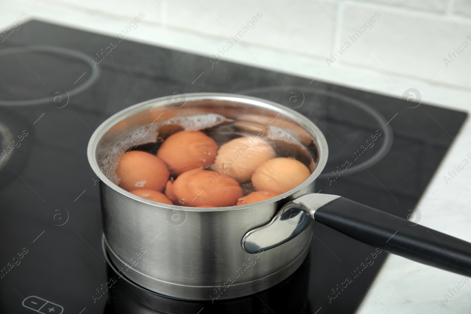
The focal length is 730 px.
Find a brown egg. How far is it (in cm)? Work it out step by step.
Position in the image: (204, 189)
Edges: (166, 188), (241, 190)
Apparent span = sqrt((241 - 166)**2 + (190 - 188)**2) = 75 px
Actual span ~ 5.3 cm
Distance from the camera = focal length * actual span / apparent span = 730 * 5.3 / 75 = 51.6 cm
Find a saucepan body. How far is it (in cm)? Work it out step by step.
Position in the image: (195, 230)
Edges: (102, 215), (313, 189)
Apparent span = sqrt((313 - 102)**2 + (215 - 189)**2) = 213 px
Actual span ~ 14.1 cm
Distance from the camera = focal length * actual span / apparent span = 730 * 14.1 / 213 = 48.3 cm
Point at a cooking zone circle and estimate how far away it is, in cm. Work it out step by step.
Position in the image: (338, 125)
Edges: (245, 90), (385, 155)
Apparent span = sqrt((385 - 245)**2 + (155 - 90)**2) = 154 px
Actual span ~ 14.6 cm
Distance from the camera = focal length * actual span / apparent span = 730 * 14.6 / 154 = 69.2 cm
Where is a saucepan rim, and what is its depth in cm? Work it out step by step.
Position in the image: (209, 96)
Edges: (88, 143), (326, 141)
Apparent span = sqrt((326 - 88)**2 + (143 - 141)**2) = 238 px
Actual span ~ 17.4 cm
Distance from the camera = focal length * actual span / apparent span = 730 * 17.4 / 238 = 53.4 cm
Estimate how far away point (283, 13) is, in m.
0.783
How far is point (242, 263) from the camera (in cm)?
47.6
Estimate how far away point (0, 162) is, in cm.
61.5
